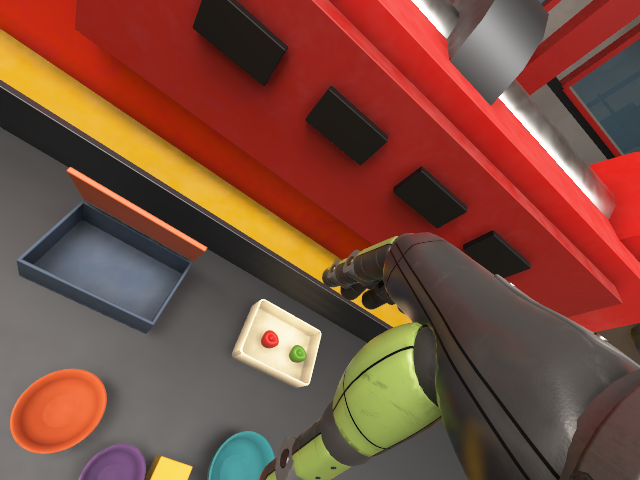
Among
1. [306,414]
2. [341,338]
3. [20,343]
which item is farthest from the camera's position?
[341,338]

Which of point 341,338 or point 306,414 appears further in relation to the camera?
point 341,338

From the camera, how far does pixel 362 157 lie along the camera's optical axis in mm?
486

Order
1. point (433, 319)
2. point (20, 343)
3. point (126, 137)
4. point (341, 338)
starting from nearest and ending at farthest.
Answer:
point (433, 319) → point (20, 343) → point (126, 137) → point (341, 338)

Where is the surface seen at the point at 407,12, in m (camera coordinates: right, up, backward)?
(0.123, 0.320, -0.449)

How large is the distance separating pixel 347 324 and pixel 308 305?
11.0cm

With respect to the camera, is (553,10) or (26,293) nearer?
(26,293)

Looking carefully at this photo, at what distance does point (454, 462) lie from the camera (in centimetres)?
81.9

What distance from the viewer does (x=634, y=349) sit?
2.904 feet

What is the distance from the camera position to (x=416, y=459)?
2.473 feet

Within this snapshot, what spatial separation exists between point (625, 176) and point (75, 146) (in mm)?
1154

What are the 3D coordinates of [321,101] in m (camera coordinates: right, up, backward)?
(0.002, 0.190, -0.438)

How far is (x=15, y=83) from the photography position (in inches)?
19.83

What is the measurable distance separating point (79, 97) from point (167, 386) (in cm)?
51.9

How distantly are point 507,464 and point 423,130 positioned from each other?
450 mm

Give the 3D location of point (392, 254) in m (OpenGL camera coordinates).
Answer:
(0.030, -0.006, -0.134)

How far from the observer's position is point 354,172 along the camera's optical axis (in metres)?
0.53

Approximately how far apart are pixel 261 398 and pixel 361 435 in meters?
0.57

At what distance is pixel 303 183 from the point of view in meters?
0.57

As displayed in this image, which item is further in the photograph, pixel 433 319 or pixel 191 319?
pixel 191 319

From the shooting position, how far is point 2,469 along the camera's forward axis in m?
0.39

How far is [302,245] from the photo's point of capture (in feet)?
2.33

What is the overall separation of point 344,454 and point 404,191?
17.80 inches
